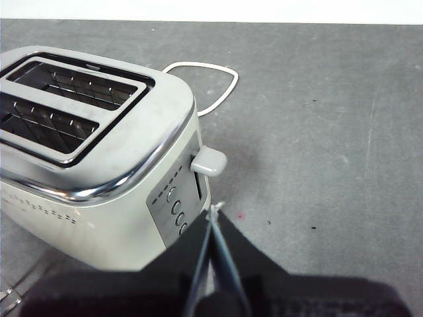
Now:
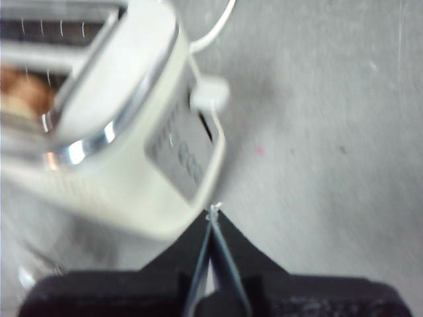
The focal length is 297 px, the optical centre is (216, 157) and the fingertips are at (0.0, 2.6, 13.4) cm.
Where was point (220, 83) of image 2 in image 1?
[219, 154]
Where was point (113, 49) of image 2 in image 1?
[138, 114]
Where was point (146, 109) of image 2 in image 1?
[156, 169]
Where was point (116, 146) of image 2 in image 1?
[124, 196]
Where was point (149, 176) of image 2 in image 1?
[143, 226]
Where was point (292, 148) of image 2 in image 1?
[269, 219]
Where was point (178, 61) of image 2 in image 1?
[190, 132]
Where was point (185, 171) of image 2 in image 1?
[173, 225]
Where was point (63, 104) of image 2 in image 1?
[83, 152]
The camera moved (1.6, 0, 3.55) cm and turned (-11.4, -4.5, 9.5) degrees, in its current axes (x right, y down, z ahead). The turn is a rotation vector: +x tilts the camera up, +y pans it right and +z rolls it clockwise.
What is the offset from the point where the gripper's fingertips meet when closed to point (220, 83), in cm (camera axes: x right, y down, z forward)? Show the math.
Match in image 1: (219, 154)
Lens distortion: small
Corrected for the turn = (219, 154) rotated by (11.4, 4.5, -9.5) degrees = (237, 92)
Shift in x = 237 - 220 = 17 px
Pixels from centre = 237 - 216 = 21 px
Depth = (focal length * move right - pixels from centre * move ahead) / shift = (297 * 1.6 - 21 * 3.55) / 17 = (475.2 - 74.55) / 17 = 400.65 / 17 = 23.6 cm
Right of the camera = (x - centre x) * depth / focal length = (220 - 216) * 23.6 / 297 = 0.3 cm
Down from the camera = (y - centre y) * depth / focal length = (83 - 157) * 23.6 / 297 = -5.9 cm
From the fingertips = (right, down, depth) - fingertips = (0.3, -5.9, 23.6) - (0.0, 2.6, 13.4) = (0.3, -8.5, 10.2) cm
Would closing now pinch that exact spot? no
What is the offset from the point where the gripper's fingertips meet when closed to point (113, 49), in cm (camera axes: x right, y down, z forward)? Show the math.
Match in image 1: (138, 114)
Lens distortion: small
Corrected for the turn = (138, 114) rotated by (11.4, 4.5, -9.5) degrees = (148, 65)
Shift in x = 148 - 113 = 35 px
Pixels from centre = 148 - 216 = -68 px
Depth = (focal length * move right - pixels from centre * move ahead) / shift = (297 * 1.6 - (-68) * 3.55) / 35 = (475.2 - (-241.4)) / 35 = 716.6 / 35 = 20.5 cm
Right of the camera = (x - centre x) * depth / focal length = (113 - 216) * 20.5 / 297 = -7.1 cm
Down from the camera = (y - centre y) * depth / focal length = (49 - 157) * 20.5 / 297 = -7.5 cm
From the fingertips = (right, down, depth) - fingertips = (-7.1, -7.5, 20.5) - (0.0, 2.6, 13.4) = (-7.1, -10.1, 7.1) cm
Would closing now pinch that exact spot? no
